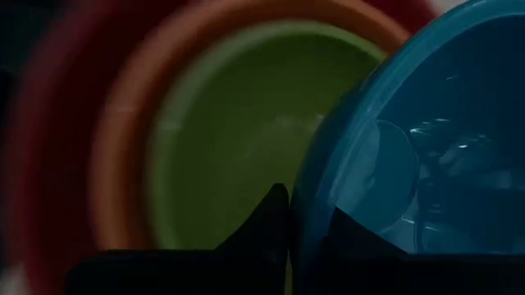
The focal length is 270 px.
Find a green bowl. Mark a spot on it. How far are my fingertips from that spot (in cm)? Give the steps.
Where the fingertips would meet: pixel (289, 193), depth ≈ 10.9 cm
Green bowl: pixel (252, 97), depth ≈ 18.5 cm
Ahead = object depth - fingertip depth = 18.5 - 10.9 = 7.6 cm
Right of the fingertips ≈ -1.9 cm
Down from the fingertips ≈ -5.4 cm
Total distance = sqrt(ahead^2 + right^2 + down^2) = sqrt(7.6^2 + (-1.9)^2 + (-5.4)^2) = 9.5 cm
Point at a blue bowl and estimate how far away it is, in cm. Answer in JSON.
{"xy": [414, 163], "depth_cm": 13.0}
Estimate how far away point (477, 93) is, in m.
0.119
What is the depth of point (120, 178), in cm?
13.8
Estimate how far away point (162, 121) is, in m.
0.153
